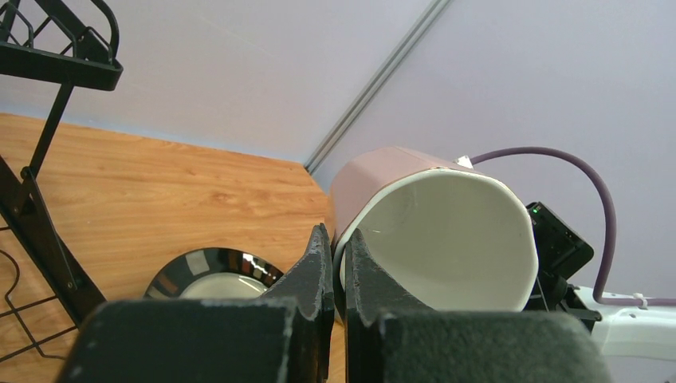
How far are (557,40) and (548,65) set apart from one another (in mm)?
56

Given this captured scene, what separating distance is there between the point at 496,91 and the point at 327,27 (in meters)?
0.413

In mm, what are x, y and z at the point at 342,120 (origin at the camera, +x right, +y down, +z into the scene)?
(-5, -212, 986)

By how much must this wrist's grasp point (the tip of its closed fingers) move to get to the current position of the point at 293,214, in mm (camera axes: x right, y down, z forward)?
(-110, 27, 616)

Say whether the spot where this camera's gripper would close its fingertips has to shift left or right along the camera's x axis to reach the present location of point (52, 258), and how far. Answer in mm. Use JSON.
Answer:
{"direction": "left", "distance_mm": 269}

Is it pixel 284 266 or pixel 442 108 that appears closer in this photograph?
pixel 284 266

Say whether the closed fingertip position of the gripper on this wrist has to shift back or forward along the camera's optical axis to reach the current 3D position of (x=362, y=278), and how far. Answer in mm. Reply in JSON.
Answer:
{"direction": "back", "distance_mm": 59}

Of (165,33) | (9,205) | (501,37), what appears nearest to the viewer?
(9,205)

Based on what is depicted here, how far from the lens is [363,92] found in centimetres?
95.3

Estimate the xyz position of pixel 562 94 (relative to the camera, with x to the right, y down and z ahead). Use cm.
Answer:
(46.7, -21.3, 73.0)

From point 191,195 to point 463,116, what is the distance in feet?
2.081

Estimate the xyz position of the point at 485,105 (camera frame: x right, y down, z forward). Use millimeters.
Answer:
(334, -210, 812)

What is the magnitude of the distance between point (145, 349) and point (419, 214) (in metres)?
0.159

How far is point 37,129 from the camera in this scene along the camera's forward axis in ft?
1.561

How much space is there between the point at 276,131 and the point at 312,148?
0.568 ft

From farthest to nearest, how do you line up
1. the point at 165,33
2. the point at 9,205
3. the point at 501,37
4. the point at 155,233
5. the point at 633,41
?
the point at 501,37, the point at 633,41, the point at 165,33, the point at 155,233, the point at 9,205

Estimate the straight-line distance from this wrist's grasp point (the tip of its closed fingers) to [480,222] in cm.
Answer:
6.1

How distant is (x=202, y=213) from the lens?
1.871ft

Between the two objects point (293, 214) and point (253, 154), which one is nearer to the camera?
point (293, 214)

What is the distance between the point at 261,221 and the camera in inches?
26.16

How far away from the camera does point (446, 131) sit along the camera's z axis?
85.7 cm

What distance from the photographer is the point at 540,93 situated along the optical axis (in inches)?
29.58

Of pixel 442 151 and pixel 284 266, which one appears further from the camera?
pixel 442 151

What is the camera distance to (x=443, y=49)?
86.6 centimetres

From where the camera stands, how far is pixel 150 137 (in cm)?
62.9

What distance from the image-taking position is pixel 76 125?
0.532 m

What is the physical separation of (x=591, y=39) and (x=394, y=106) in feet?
1.464
